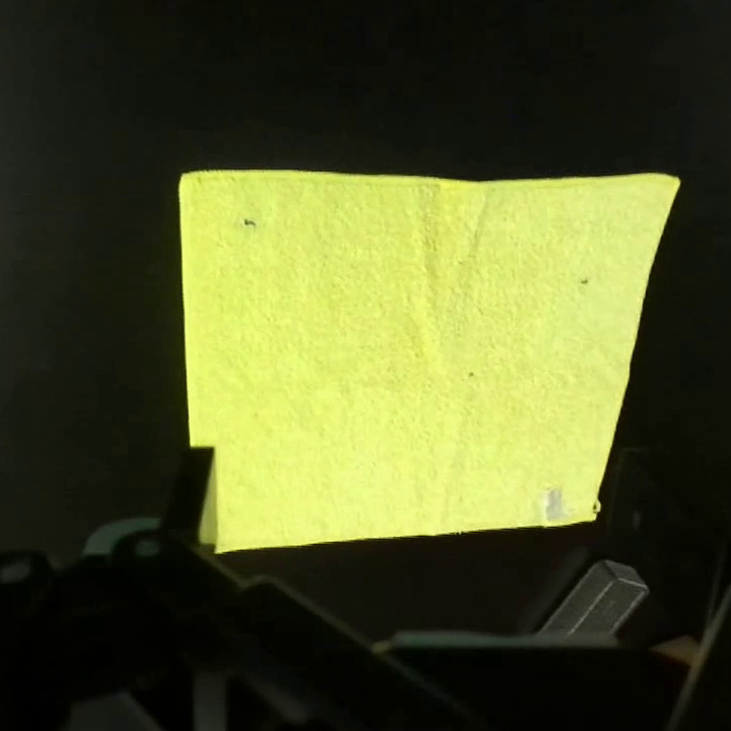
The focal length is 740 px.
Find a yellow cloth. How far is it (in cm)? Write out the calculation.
Position in the image: (411, 306)
Edges: (187, 360), (628, 360)
Apparent span = 628 - 187 = 441 px
Physical span ~ 36.2 cm
Distance = focal length * physical span / apparent span = 740 * 36.2 / 441 = 60.7 cm
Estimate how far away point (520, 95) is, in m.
0.497
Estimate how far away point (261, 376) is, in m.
0.567
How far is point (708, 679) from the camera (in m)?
0.078
